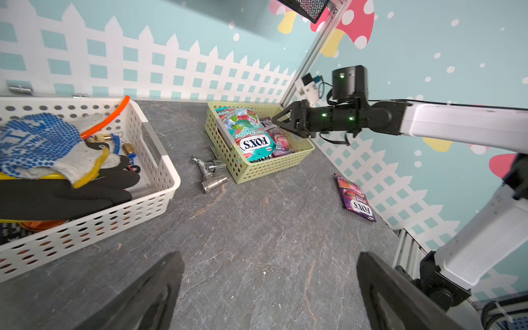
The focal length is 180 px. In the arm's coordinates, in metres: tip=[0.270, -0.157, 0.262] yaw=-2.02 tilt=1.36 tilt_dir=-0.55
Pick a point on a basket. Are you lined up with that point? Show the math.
Basket: at (164, 176)
Going straight down, the gripper lands: below the picture
Error right in the picture ≈ -0.104 m
Error up in the picture ≈ 0.180 m
Picture right, in the arm's axes = (cos(yaw), sin(yaw)) = (cos(-2.02), sin(-2.02)) = (-0.434, -0.901)
Picture up, in the arm's axes = (-sin(yaw), cos(yaw)) = (0.901, -0.434)
Move = error right × picture right + error up × picture up = -0.104 × (-0.434, -0.901) + 0.180 × (0.901, -0.434) = (0.207, 0.016) m
Target = tip + move = (0.270, -0.157) + (0.207, 0.016) = (0.477, -0.141) m
Distance to move = √(0.207² + 0.016²) = 0.208 m
Lined up (within 0.02 m)? 0.208 ≥ 0.02, so no
